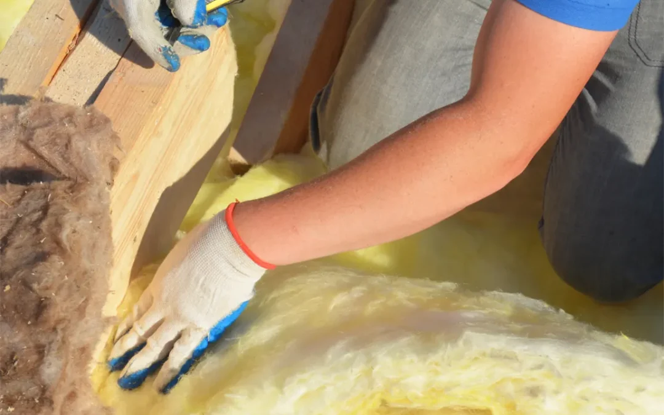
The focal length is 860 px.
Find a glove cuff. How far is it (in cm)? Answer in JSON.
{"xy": [240, 240], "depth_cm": 93.8}
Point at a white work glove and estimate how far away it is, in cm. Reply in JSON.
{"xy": [185, 306], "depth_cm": 95.3}
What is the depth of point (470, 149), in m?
0.887
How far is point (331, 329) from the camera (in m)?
0.926
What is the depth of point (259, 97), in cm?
132.4
